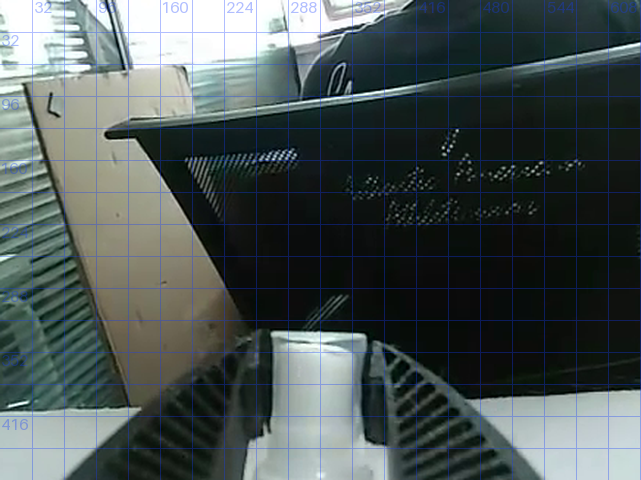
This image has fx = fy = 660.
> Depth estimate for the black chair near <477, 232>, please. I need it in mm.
about 497 mm
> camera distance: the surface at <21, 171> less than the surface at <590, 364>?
no
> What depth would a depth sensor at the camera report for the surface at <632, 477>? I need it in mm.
about 319 mm
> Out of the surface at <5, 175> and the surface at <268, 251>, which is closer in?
the surface at <268, 251>
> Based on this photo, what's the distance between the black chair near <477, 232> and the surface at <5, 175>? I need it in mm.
about 834 mm
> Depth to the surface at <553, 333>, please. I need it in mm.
about 544 mm
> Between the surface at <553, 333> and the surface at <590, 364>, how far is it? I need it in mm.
about 48 mm
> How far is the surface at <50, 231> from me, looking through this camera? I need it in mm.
about 1136 mm
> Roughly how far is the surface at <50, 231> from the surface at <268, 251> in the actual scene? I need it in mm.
about 709 mm
